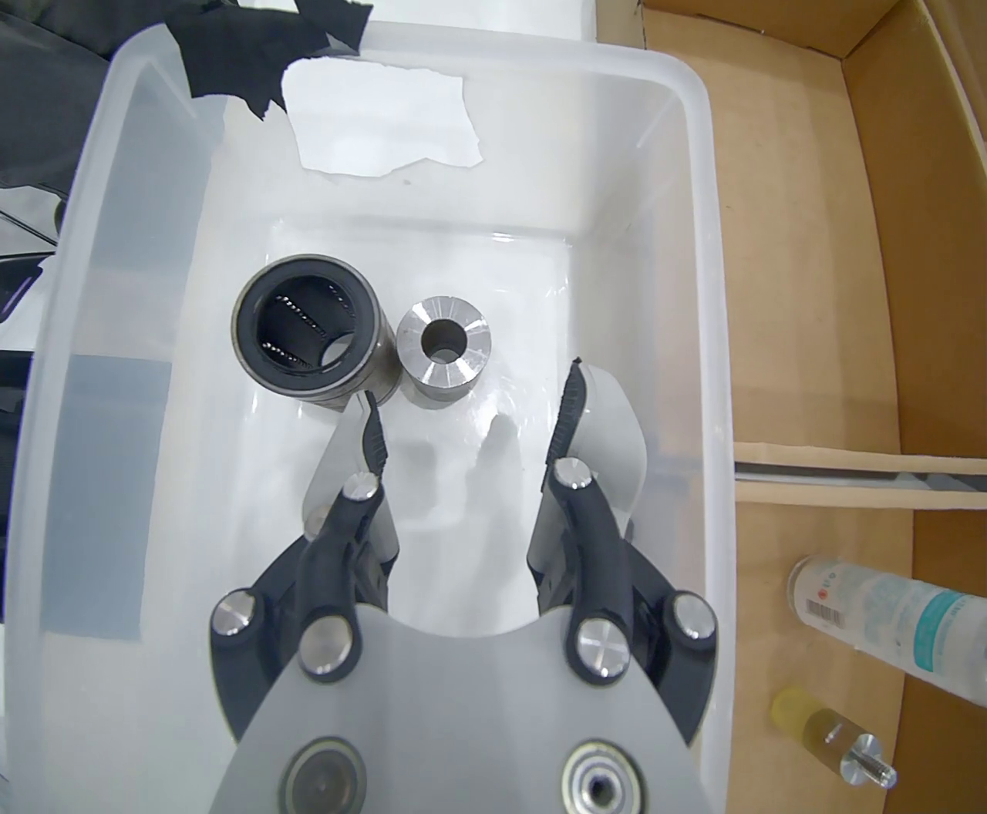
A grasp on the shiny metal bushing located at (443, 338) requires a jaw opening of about 1.5 inches.
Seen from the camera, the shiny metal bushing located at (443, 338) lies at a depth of 6.4 inches.
